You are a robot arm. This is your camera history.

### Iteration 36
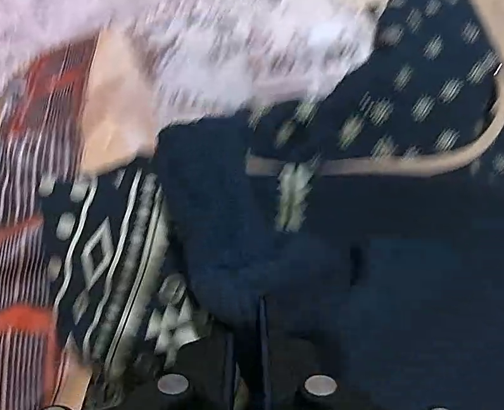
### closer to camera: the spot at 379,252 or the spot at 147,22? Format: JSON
{"result": "spot at 379,252"}


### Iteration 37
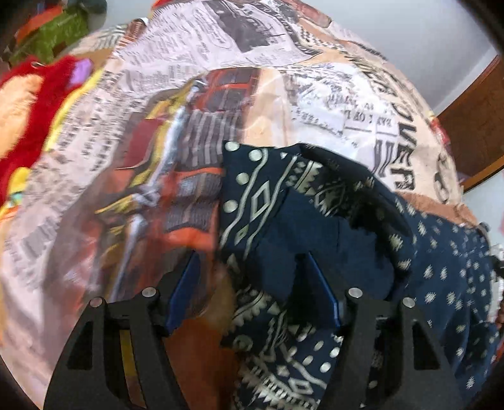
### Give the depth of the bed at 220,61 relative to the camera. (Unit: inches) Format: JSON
{"result_in": 8.4}

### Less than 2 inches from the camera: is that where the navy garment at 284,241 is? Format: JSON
{"result": false}

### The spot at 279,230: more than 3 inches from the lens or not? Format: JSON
{"result": true}


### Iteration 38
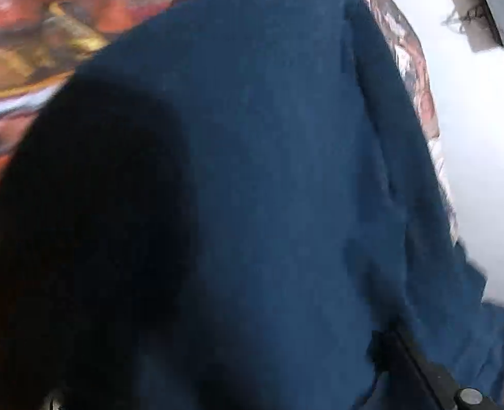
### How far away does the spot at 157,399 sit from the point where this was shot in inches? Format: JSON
{"result_in": 2.6}

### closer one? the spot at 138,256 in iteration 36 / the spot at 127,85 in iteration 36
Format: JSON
{"result": "spot at 138,256 in iteration 36"}

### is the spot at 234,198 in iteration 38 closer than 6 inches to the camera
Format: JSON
{"result": true}


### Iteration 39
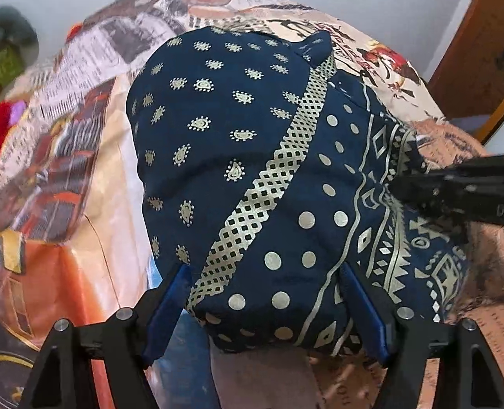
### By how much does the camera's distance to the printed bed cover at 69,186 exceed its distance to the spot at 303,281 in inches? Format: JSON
{"result_in": 4.0}

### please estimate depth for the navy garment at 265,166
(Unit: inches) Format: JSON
{"result_in": 4.4}

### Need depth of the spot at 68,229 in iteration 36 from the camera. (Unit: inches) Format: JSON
{"result_in": 6.9}

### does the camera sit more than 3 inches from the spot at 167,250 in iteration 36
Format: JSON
{"result": true}

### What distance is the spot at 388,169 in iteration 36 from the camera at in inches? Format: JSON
{"result_in": 7.3}

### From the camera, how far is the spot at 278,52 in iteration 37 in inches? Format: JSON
{"result_in": 9.3}

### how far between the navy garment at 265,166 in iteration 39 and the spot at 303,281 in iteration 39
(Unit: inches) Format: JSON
{"result_in": 2.2}

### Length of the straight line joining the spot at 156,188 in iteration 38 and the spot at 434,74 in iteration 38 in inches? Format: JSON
{"result_in": 54.8}

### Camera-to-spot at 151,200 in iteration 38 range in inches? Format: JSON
{"result_in": 2.6}

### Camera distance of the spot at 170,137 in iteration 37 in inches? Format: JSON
{"result_in": 5.3}

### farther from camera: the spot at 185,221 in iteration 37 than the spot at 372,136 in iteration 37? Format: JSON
{"result": false}

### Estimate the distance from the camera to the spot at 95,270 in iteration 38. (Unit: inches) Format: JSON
{"result_in": 2.6}

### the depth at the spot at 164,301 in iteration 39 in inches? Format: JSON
{"result_in": 3.2}

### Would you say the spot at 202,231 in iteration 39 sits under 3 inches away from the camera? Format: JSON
{"result": false}

